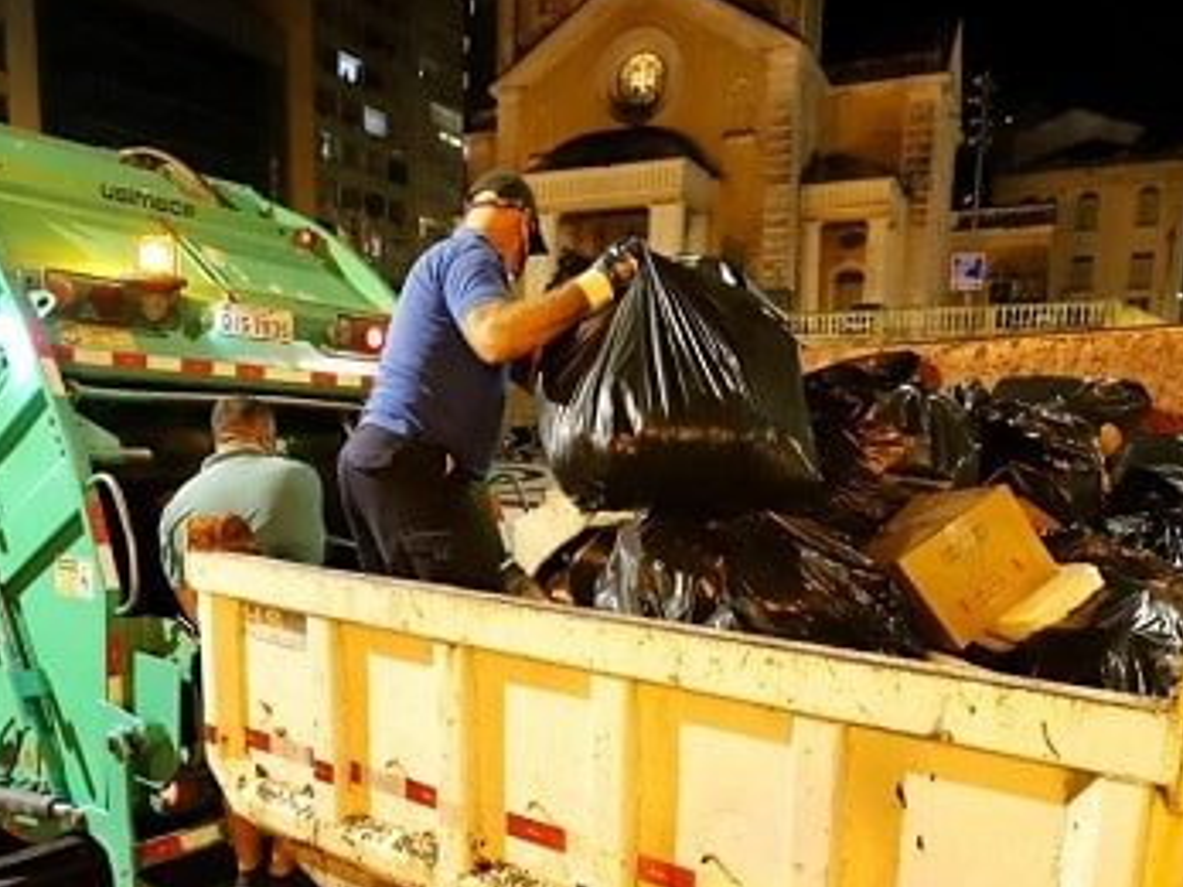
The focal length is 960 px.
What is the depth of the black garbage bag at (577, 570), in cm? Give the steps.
Endpoints: (603, 524), (576, 606)
True size ≈ 21.3 cm
Apparent size = √((603 - 576)² + (606 - 524)²) = 86 px
Depth = focal length × true size / apparent size = 960 × 21.3 / 86 = 237.8 cm
